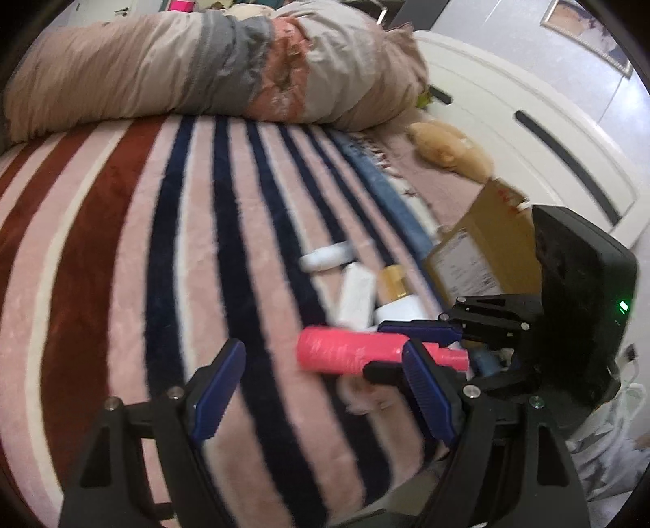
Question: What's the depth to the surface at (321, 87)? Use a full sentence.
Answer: The photo places the surface at (321, 87) at a depth of 0.414 m.

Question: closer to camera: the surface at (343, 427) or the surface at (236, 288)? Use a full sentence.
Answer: In this photo, of the surface at (343, 427) and the surface at (236, 288), the one closer to the camera is the surface at (343, 427).

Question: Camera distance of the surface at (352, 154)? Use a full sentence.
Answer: The camera sees the surface at (352, 154) at a depth of 0.523 m.

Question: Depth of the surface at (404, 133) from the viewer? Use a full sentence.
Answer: From the viewpoint of this photo, the surface at (404, 133) is 0.600 m away.

